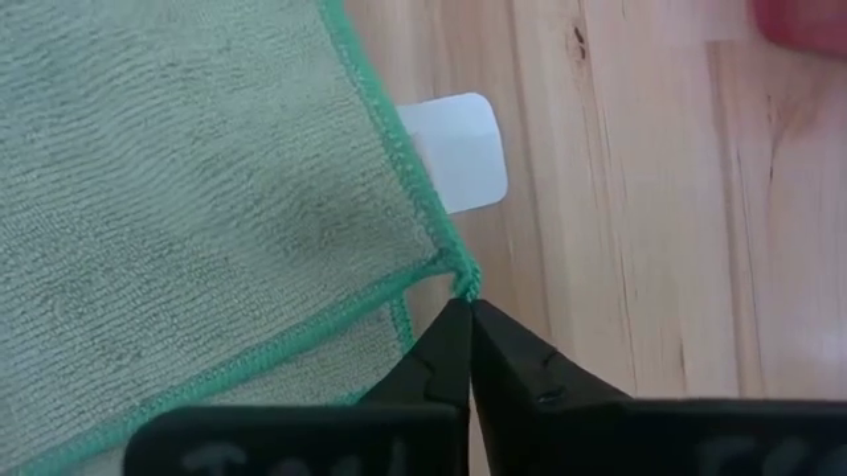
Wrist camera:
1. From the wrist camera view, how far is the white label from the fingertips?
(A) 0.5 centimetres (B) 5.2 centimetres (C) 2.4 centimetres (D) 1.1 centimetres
B
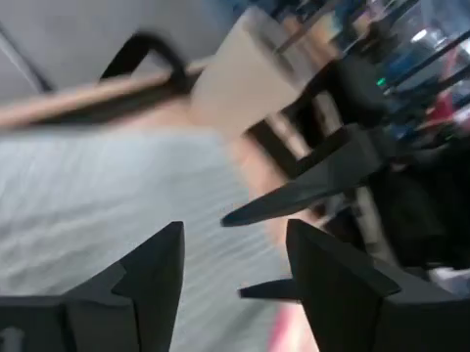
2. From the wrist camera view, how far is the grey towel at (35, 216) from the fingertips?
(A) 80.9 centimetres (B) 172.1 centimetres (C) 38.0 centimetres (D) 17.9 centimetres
D
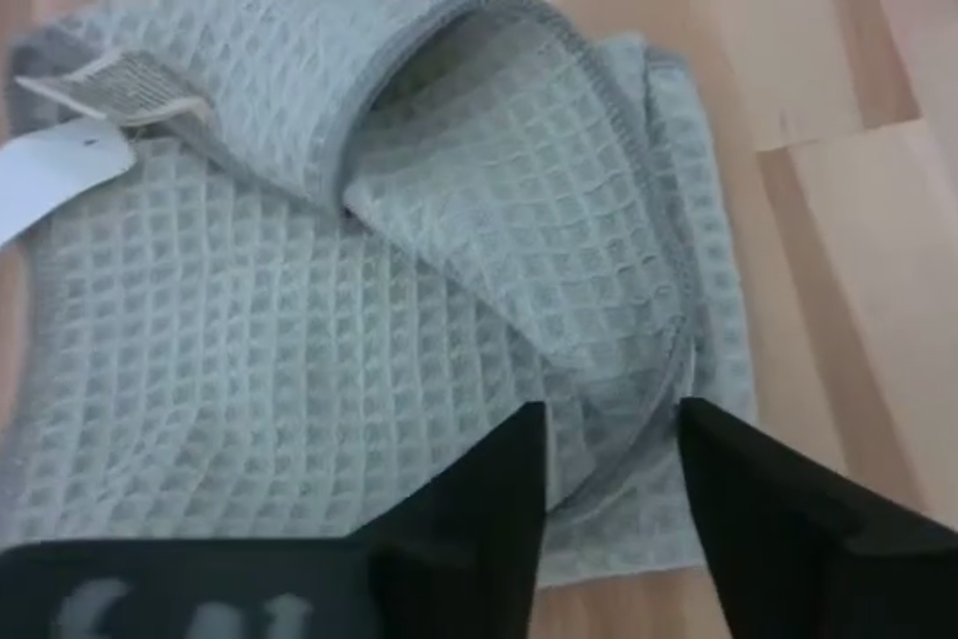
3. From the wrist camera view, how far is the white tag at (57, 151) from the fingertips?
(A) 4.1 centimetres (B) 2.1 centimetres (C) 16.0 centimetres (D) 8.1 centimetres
C
